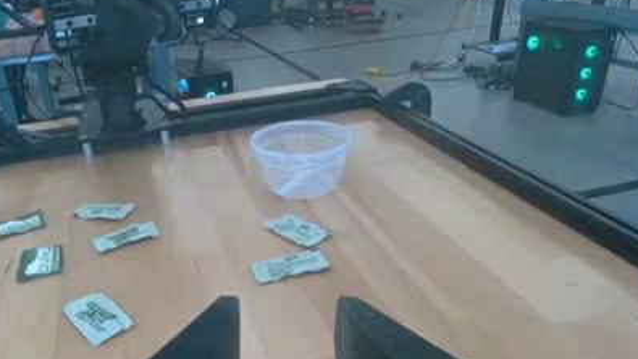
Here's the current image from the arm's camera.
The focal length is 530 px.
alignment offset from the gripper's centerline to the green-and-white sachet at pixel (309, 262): right: 4.4 cm and down: 11.5 cm
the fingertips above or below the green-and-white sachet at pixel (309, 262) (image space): below
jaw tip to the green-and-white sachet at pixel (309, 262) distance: 32.8 cm
